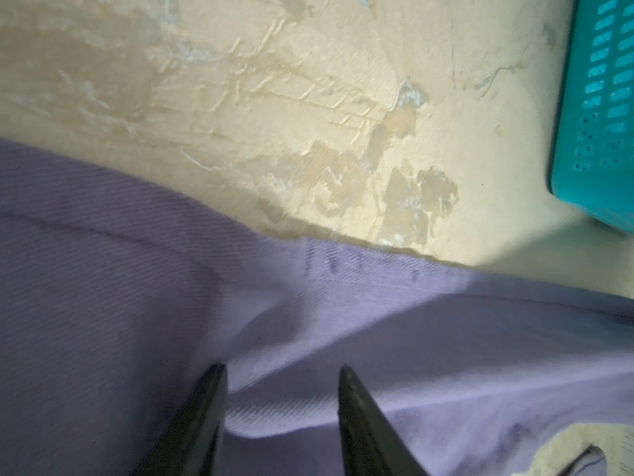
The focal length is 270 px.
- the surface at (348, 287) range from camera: 12.3 centimetres.
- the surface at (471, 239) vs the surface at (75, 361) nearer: The surface at (75, 361).
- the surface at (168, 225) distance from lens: 7.8 centimetres.
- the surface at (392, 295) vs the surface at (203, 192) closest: The surface at (203, 192).
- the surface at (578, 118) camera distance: 21.8 centimetres.
